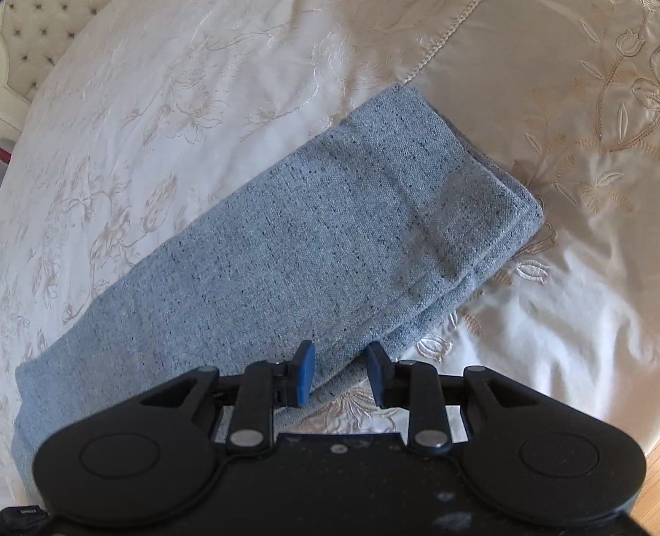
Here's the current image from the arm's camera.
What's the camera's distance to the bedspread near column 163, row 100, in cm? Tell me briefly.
I'd estimate 32.3 cm.

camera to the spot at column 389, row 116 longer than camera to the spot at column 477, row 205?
Yes.

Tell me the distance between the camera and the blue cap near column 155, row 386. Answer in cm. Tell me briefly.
I don't see a blue cap.

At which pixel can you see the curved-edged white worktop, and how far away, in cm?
This image doesn't seem to have a curved-edged white worktop in it.

